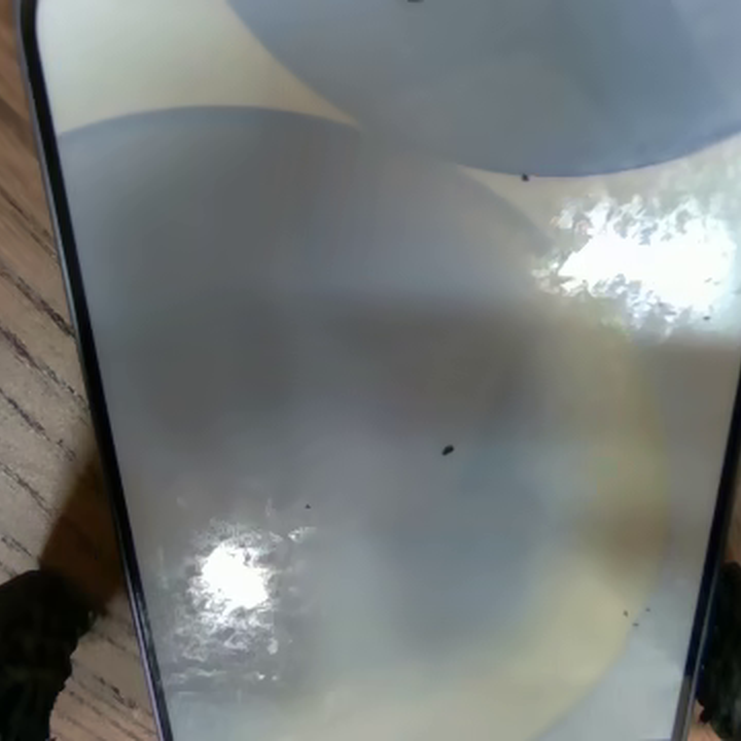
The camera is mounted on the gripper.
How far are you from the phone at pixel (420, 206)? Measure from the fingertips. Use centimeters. 5.6 cm
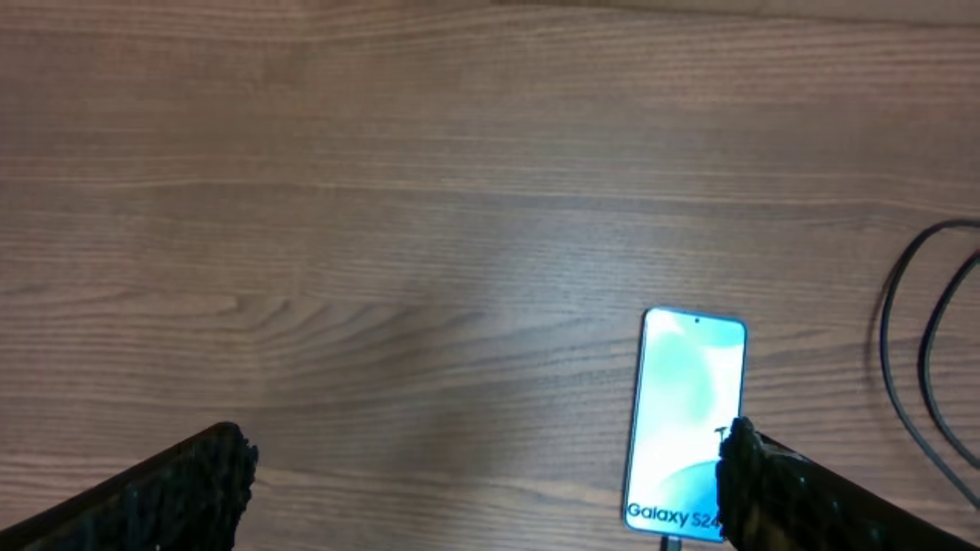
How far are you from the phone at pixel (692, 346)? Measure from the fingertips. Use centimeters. 30.7 cm
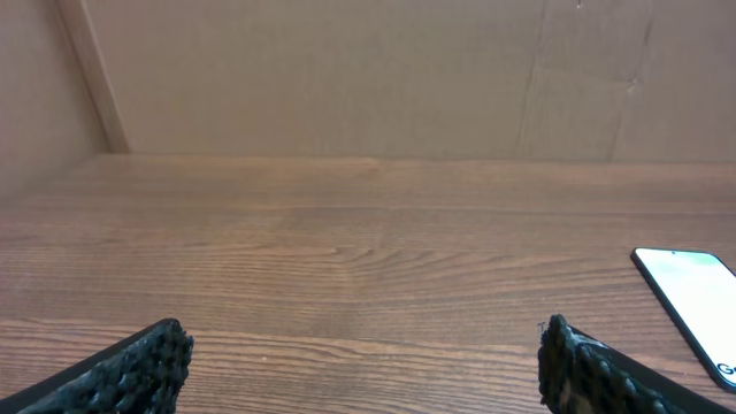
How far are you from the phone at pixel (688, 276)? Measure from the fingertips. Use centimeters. 38.8 cm
